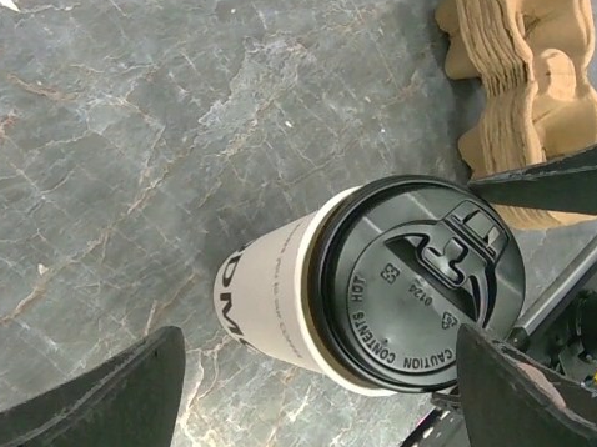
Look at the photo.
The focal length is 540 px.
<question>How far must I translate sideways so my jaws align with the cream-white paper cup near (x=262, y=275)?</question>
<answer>For the cream-white paper cup near (x=262, y=275): 2.4 cm to the left.</answer>
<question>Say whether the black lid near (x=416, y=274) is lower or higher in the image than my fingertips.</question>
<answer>In the image, the black lid near (x=416, y=274) appears higher than the fingertips.</answer>
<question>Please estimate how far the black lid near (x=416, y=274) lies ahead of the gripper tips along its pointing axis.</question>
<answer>5.1 cm.</answer>
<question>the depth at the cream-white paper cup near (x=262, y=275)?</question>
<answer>23.4 cm from the camera.</answer>
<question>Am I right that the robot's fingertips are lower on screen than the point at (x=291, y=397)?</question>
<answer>No.</answer>
